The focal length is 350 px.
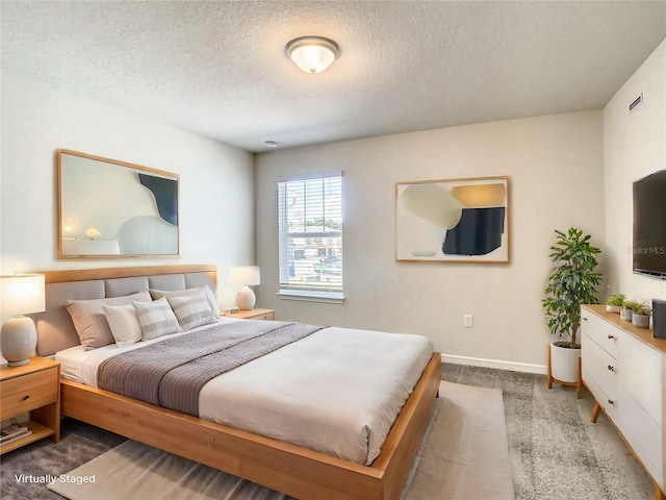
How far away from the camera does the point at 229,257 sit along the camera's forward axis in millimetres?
4594

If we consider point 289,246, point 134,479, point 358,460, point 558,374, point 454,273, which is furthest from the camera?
point 289,246

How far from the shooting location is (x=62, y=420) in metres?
2.66

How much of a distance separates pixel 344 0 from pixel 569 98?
239 centimetres

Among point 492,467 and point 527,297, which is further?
point 527,297

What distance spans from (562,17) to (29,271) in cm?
394

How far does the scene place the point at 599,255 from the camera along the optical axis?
133 inches

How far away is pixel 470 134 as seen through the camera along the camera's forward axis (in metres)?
3.83

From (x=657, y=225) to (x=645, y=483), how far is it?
152 cm

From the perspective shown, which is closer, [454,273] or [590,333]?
[590,333]

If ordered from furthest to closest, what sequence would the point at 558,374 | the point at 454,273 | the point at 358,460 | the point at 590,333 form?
the point at 454,273, the point at 558,374, the point at 590,333, the point at 358,460

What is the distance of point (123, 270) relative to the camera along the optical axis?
3.26 meters

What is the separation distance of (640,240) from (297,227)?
352 centimetres

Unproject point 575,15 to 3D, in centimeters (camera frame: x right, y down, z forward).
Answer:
(138, -133, 200)

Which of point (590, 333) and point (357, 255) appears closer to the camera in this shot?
point (590, 333)

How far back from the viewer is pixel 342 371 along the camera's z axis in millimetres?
2127

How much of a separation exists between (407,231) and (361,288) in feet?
2.94

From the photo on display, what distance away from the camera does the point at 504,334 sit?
3.74 m

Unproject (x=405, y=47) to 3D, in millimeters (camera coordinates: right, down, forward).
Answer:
(475, -1328, 2316)

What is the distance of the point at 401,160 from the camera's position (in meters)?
4.16

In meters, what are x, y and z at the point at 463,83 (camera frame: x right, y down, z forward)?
(1.05, -1.34, 2.85)

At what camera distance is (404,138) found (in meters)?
4.13

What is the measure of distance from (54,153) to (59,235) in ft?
2.15
